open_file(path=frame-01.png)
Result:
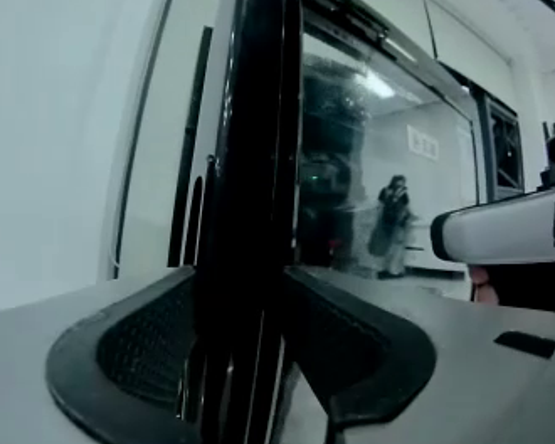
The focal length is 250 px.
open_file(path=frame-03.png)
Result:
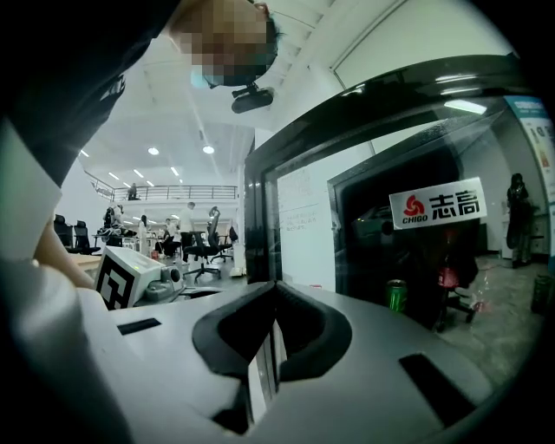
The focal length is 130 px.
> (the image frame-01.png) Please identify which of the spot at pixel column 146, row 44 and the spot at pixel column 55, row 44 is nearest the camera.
The spot at pixel column 55, row 44
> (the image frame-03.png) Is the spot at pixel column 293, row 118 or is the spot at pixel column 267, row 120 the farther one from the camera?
The spot at pixel column 267, row 120
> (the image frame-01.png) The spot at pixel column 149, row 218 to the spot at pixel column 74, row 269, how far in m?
0.280 m
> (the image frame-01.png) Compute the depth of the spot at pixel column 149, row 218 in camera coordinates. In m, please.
0.774 m
